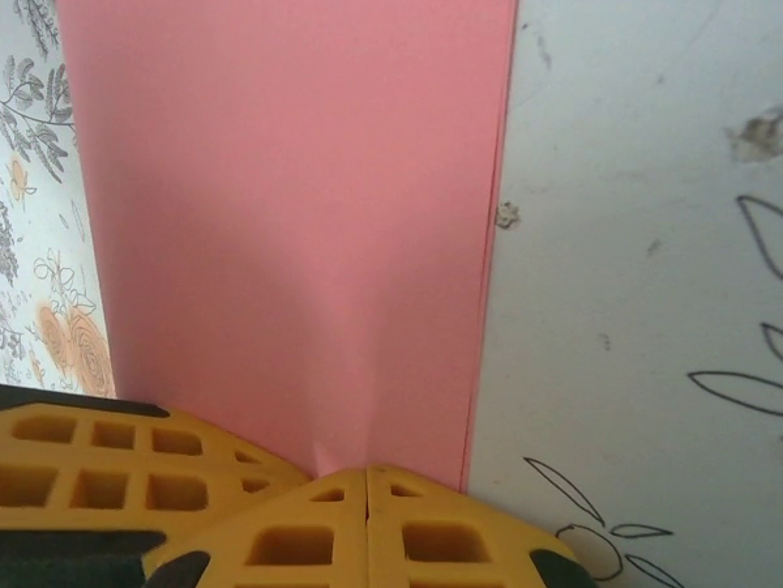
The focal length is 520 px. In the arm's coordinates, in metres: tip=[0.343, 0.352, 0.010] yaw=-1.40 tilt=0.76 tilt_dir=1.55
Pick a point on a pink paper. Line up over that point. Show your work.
Pink paper: at (289, 149)
Spot straight below the gripper: (375, 488)
Error right in the picture ≈ -0.019 m
Error up in the picture ≈ 0.059 m
Picture right, in the arm's axes = (cos(yaw), sin(yaw)) = (cos(-1.40), sin(-1.40)) = (0.170, -0.985)
Picture up, in the arm's axes = (-sin(yaw), cos(yaw)) = (0.985, 0.170)
Move = error right · picture right + error up · picture up = -0.019 · (0.170, -0.985) + 0.059 · (0.985, 0.170) = (0.055, 0.029) m
New position = tip + move = (0.343, 0.352) + (0.055, 0.029) = (0.398, 0.381) m
Distance to move = √(0.055² + 0.029²) = 0.062 m
Lined up before the move (within 0.02 m)? 0.062 ≥ 0.02, so no
